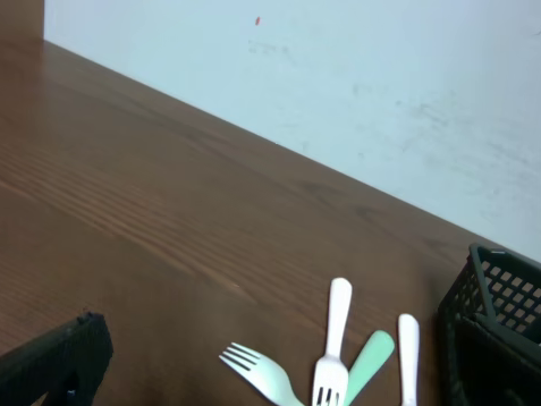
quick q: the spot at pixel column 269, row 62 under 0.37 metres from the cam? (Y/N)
N.
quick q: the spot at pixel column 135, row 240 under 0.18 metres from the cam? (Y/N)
N.
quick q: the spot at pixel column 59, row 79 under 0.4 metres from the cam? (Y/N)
N.
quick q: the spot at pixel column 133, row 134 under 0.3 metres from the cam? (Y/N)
N.
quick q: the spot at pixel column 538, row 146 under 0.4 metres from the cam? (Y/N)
N.
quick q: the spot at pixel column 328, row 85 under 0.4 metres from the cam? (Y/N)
N.
